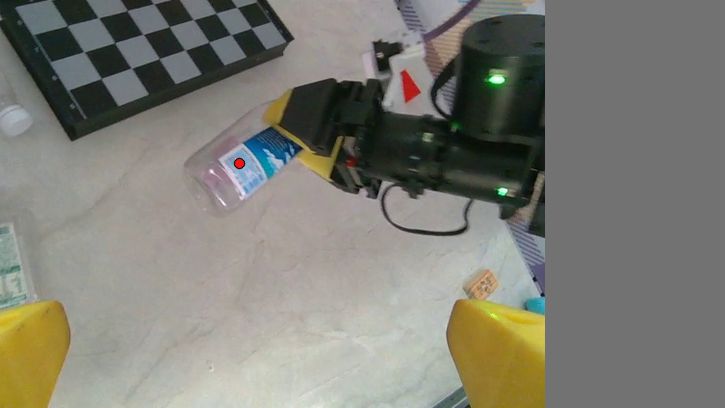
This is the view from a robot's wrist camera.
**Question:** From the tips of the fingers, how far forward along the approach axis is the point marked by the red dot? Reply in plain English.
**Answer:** The point marked by the red dot lies ahead of the gripper tips, along the gripper axis, by 21.8 cm.

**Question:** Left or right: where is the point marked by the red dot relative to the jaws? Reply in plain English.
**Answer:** Horizontally, the point marked by the red dot is offset from the gripper to the left.

